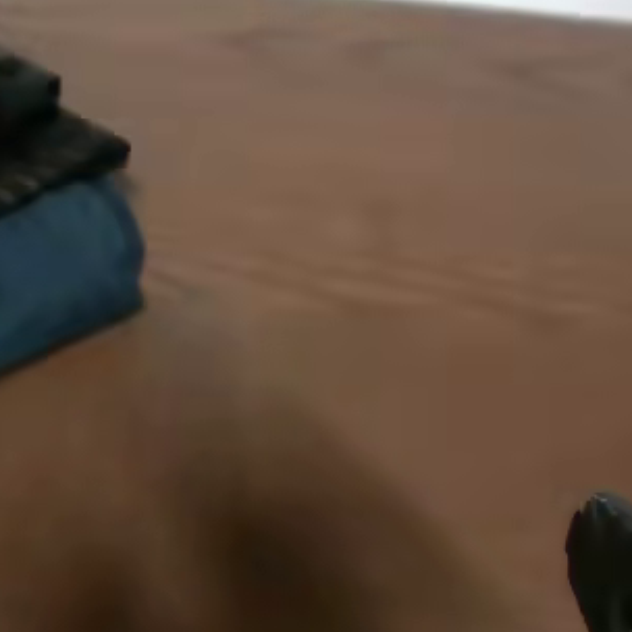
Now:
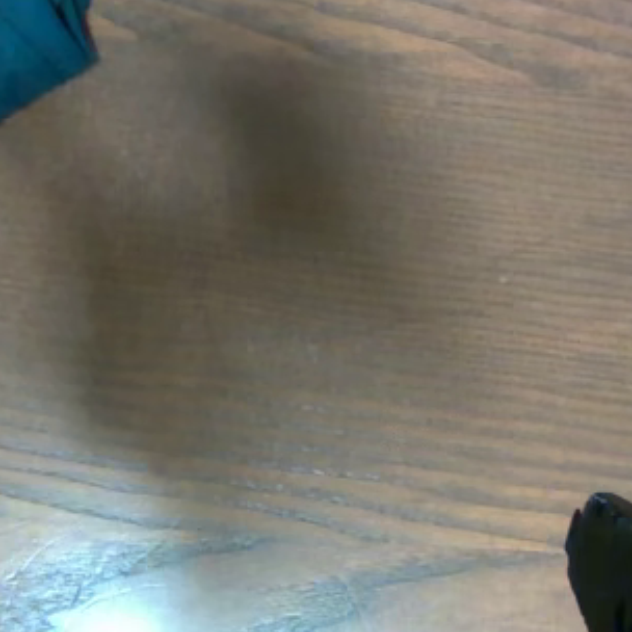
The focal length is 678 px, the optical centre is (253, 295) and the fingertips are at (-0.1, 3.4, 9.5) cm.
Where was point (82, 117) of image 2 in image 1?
[126, 352]
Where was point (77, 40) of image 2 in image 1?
[131, 288]
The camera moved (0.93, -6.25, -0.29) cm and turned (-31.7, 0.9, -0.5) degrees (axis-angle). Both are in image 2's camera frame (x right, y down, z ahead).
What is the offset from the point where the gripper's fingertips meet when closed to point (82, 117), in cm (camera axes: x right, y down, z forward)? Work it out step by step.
Match in image 1: (126, 352)
Lens distortion: small
Corrected for the turn = (126, 352) rotated by (31.7, -0.9, 0.5) degrees = (100, -51)
Disparity in y = -51 - 117 = -168 px
Pixels from centre = -51 - 295 = -346 px
Depth = (focal length * move down - pixels from centre * move ahead) / disparity = (678 * (-6.25) - (-346) * (-0.29)) / (-168) = (-4237.5 - 100.34) / (-168) = -4337.84 / (-168) = 25.8 cm
Right of the camera = (x - centre x) * depth / focal length = (82 - 253) * 25.8 / 678 = -6.5 cm
Down from the camera = (y - centre y) * depth / focal length = (117 - 295) * 25.8 / 678 = -6.8 cm
Offset = (right, down, depth) - fingertips = (-6.5, -6.8, 25.8) - (-0.1, 3.4, 9.5) = (-6.4, -10.2, 16.3) cm
Would the fingertips close on that exact spot? no
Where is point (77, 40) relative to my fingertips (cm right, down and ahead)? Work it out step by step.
Match in image 1: (131, 288)
Lens distortion: small
Corrected for the turn = (131, 288) rotated by (31.7, -0.9, 0.5) degrees = (98, -136)
Disparity in y = -136 - 40 = -176 px
Pixels from centre = -136 - 295 = -431 px
Depth = (focal length * move down - pixels from centre * move ahead) / disparity = (678 * (-6.25) - (-431) * (-0.29)) / (-176) = (-4237.5 - 124.99) / (-176) = -4362.49 / (-176) = 24.8 cm
Right of the camera = (x - centre x) * depth / focal length = (77 - 253) * 24.8 / 678 = -6.4 cm
Down from the camera = (y - centre y) * depth / focal length = (40 - 295) * 24.8 / 678 = -9.3 cm
Offset = (right, down, depth) - fingertips = (-6.4, -9.3, 24.8) - (-0.1, 3.4, 9.5) = (-6.3, -12.7, 15.3) cm
Would the fingertips close on that exact spot? no
